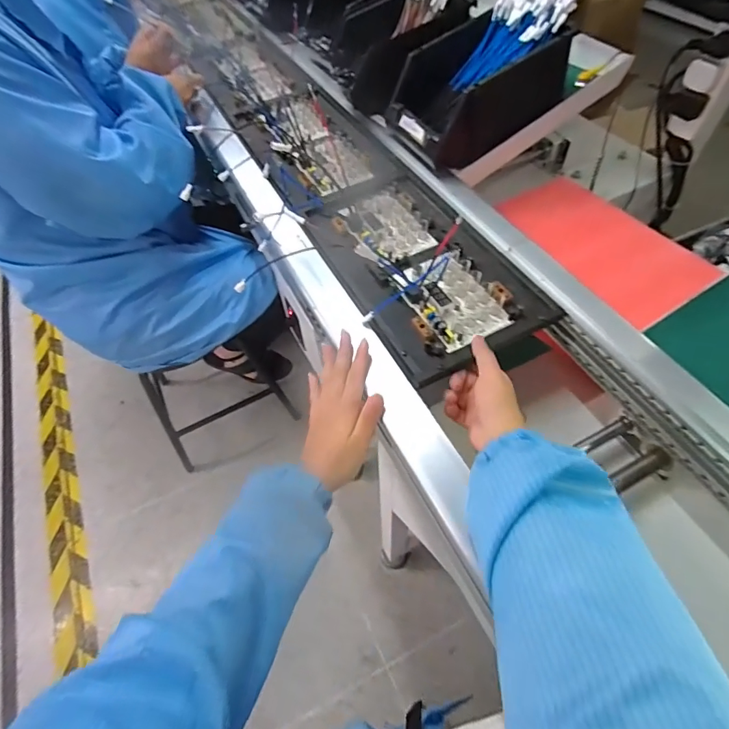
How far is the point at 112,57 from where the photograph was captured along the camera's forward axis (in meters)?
0.777

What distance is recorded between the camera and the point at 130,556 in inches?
44.61

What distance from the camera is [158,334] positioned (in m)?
0.808

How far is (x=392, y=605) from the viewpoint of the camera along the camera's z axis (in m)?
1.016

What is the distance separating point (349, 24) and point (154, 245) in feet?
1.740

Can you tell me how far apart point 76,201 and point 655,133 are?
954mm

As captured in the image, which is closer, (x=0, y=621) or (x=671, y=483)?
(x=671, y=483)

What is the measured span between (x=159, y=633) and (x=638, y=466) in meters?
0.493

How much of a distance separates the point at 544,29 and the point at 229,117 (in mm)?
539

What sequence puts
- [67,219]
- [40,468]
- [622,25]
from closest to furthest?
[67,219]
[40,468]
[622,25]

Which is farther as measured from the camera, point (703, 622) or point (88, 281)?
point (88, 281)

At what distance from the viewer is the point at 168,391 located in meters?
1.392

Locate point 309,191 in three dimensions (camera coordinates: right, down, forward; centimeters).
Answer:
(-8.5, -26.7, 67.5)

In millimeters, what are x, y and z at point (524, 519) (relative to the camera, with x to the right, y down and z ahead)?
(117, 114, 332)

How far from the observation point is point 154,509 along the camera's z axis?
118.7 centimetres

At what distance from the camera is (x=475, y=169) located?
27.28 inches

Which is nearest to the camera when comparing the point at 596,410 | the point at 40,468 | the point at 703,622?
the point at 703,622

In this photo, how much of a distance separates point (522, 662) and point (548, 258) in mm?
446

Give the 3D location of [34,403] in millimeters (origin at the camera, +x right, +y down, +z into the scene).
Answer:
(-1041, 123, 1369)

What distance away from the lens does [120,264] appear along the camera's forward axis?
2.395 feet

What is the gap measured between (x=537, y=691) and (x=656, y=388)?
33.2 cm

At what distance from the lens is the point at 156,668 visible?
340 mm

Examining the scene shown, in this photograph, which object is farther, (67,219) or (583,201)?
(583,201)
